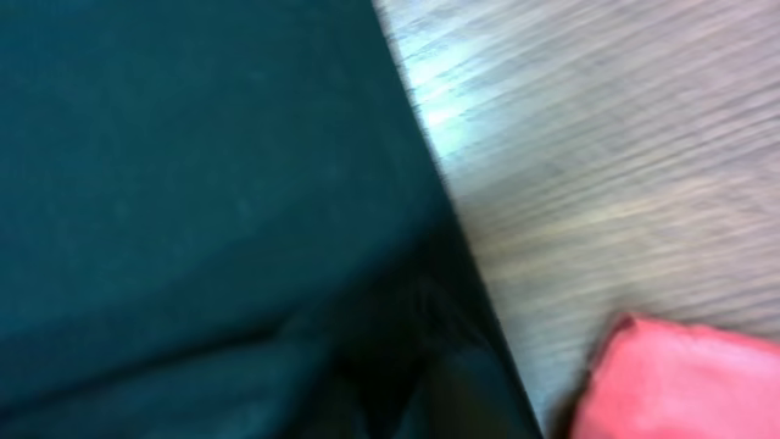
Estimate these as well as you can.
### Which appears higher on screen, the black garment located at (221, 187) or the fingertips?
the black garment located at (221, 187)

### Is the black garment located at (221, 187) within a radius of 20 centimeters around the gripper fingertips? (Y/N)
Y

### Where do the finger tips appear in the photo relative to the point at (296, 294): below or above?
below

